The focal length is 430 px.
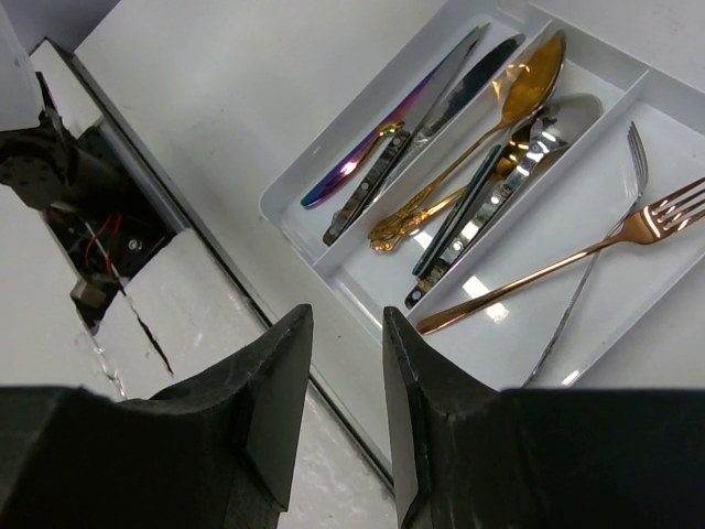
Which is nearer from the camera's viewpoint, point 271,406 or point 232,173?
point 271,406

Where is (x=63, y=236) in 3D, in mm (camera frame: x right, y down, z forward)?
(-329, -28, 471)

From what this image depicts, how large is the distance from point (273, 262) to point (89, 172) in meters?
0.201

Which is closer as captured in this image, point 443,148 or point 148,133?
point 443,148

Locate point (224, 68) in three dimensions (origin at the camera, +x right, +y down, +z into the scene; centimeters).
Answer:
(-14.9, -20.8, 46.4)

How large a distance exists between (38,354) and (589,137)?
0.551 m

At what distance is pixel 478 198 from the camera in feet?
1.079

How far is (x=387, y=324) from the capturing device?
124mm

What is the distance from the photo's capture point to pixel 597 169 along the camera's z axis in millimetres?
311

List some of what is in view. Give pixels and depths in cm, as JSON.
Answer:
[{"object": "copper fork", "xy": [529, 281], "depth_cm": 30.2}, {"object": "iridescent purple knife", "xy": [410, 105], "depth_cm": 37.0}, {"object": "gold spoon", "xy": [518, 88], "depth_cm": 32.2}, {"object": "silver spoon", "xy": [562, 116], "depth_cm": 32.2}, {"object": "silver fork", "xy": [633, 143], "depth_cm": 30.6}, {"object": "silver knife", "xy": [474, 77], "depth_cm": 36.0}]

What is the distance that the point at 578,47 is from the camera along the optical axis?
12.79 inches

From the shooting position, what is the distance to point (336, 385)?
0.336 m

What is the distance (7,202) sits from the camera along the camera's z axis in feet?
1.713

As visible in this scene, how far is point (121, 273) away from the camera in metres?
0.428

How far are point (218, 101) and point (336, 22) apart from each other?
0.146m

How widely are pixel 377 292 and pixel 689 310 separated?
0.209 m

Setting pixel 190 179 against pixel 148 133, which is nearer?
pixel 190 179

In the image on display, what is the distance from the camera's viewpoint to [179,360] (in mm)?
384
